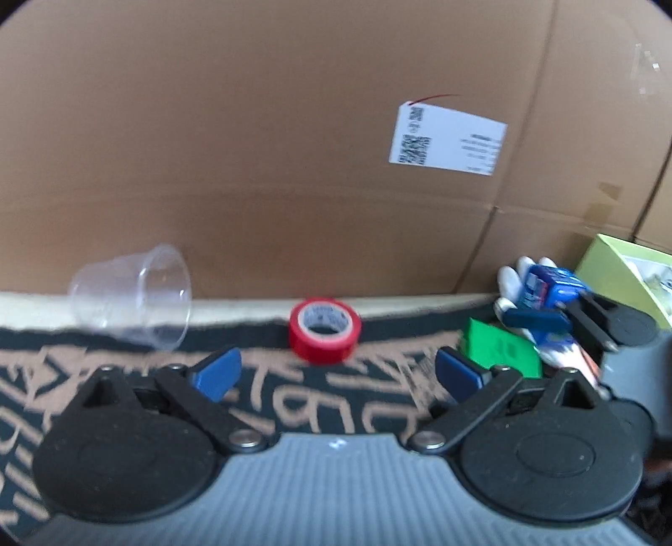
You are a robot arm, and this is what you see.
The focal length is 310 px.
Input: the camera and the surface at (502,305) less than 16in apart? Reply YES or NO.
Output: YES
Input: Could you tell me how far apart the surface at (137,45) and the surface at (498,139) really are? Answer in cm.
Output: 23.2cm
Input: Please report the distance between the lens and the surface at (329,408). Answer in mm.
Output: 172mm
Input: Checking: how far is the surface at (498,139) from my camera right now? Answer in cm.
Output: 18.4cm
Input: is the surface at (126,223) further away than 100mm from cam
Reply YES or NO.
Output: YES
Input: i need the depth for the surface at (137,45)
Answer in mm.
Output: 104mm
